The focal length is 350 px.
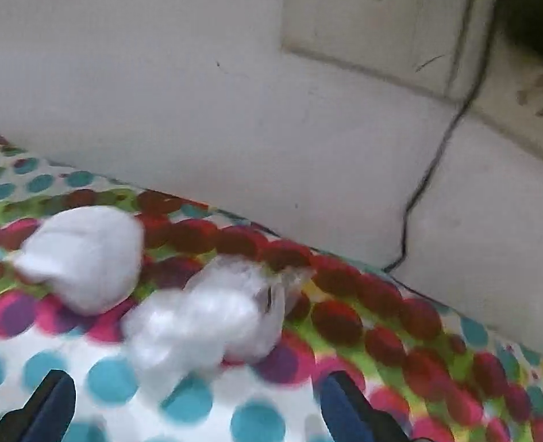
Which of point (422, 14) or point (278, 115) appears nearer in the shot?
point (422, 14)

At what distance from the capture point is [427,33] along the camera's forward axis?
13.7 cm

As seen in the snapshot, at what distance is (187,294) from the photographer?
0.135m

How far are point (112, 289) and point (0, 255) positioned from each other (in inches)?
4.05

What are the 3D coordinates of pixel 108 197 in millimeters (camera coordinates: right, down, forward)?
(-116, -19, 236)

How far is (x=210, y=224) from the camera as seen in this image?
0.228 m

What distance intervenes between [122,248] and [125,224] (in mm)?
13

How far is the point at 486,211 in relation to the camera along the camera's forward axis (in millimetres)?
175

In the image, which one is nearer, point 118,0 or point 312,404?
point 312,404

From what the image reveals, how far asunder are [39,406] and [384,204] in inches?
7.54

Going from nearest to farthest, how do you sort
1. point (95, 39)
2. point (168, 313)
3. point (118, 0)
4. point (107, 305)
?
point (168, 313) < point (107, 305) < point (118, 0) < point (95, 39)

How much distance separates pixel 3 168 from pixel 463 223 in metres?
0.356

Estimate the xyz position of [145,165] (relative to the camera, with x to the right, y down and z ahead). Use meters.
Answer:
(-0.090, -0.042, 0.244)

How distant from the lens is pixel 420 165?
0.588 feet

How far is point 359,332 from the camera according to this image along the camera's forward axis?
7.18 inches

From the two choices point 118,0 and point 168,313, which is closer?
point 168,313

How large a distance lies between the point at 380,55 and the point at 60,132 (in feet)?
0.815

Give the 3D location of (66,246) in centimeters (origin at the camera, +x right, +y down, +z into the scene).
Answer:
(-9.0, 0.9, 13.9)

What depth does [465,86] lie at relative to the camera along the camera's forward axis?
0.470 ft

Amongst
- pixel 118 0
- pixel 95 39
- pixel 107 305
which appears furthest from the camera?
pixel 95 39

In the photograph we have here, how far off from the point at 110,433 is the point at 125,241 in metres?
0.088

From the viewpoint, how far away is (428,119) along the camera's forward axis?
0.164 meters

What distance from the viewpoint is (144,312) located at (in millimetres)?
130
